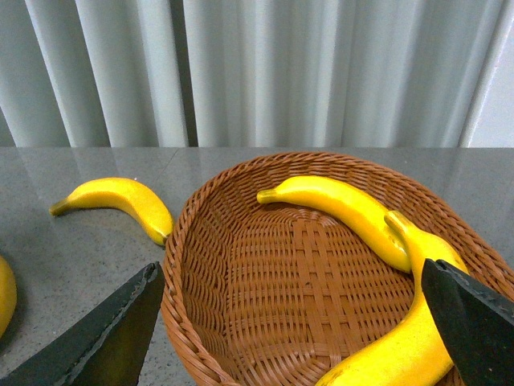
Q: Suppose a robot must pull the banana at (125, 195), not push it, so it lines up with the image centre. Which side of the banana should the gripper hold, left or right?
A: right
Q: Turning the picture 90 degrees clockwise into portrait, which half would hold the banana, the bottom or top?
A: top
